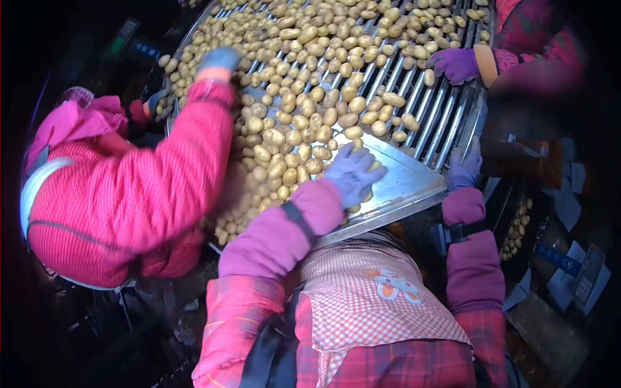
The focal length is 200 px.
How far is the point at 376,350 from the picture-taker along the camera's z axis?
0.460 feet

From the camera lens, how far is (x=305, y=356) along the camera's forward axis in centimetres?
13.9

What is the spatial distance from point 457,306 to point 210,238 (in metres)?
0.765

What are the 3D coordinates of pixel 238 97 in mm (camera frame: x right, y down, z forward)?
(-227, -285, 439)

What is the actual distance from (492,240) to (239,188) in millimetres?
580

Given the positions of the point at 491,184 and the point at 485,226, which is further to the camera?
the point at 491,184

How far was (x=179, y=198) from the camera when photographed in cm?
21.4

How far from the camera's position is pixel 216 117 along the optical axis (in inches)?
10.60

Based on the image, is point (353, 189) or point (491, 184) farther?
point (491, 184)

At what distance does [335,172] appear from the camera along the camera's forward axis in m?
0.368

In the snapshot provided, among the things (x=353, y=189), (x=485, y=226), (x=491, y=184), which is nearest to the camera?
(x=353, y=189)

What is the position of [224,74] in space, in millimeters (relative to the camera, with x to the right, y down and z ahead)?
(-200, -263, 299)

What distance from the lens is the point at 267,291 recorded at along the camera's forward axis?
0.771 ft

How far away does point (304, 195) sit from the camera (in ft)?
1.088

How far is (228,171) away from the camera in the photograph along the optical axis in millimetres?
481

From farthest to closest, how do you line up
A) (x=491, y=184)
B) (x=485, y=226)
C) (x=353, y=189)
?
(x=491, y=184) > (x=485, y=226) > (x=353, y=189)

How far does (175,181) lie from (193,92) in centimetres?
18.7

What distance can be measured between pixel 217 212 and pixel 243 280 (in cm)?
35.4

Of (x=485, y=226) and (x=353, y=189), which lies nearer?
(x=353, y=189)

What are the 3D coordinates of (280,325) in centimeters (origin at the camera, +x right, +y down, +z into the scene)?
(-5.2, 14.7, 20.5)

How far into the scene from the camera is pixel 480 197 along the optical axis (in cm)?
29.5

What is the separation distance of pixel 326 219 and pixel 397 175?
8.74 inches

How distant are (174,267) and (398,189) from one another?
0.681 metres
